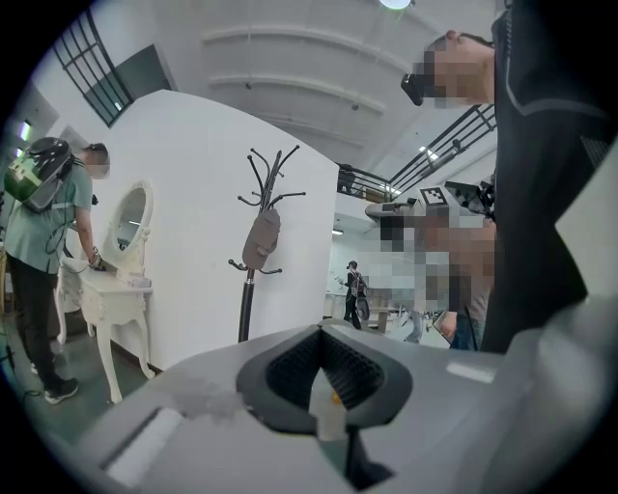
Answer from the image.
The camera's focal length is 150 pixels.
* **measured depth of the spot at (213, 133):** 1037 millimetres.
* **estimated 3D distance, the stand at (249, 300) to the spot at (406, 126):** 5216 millimetres.
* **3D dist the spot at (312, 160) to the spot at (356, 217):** 2130 millimetres.
